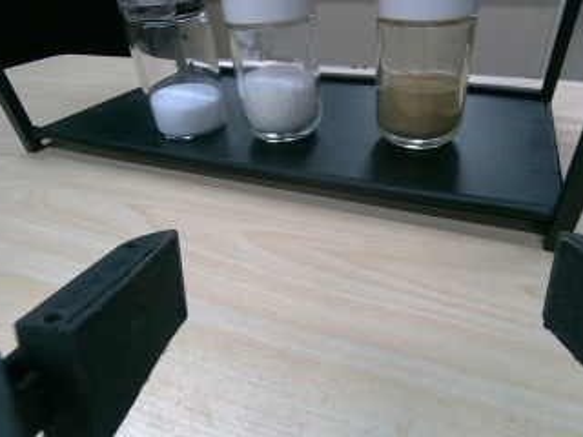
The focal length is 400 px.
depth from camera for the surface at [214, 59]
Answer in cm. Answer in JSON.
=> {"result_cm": 29.9}
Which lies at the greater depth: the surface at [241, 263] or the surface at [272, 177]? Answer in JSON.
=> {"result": "surface at [272, 177]"}
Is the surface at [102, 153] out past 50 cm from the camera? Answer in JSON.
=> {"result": false}
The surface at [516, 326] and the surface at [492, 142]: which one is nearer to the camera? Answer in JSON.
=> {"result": "surface at [516, 326]"}
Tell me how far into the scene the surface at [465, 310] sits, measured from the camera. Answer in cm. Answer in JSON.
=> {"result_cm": 16.4}
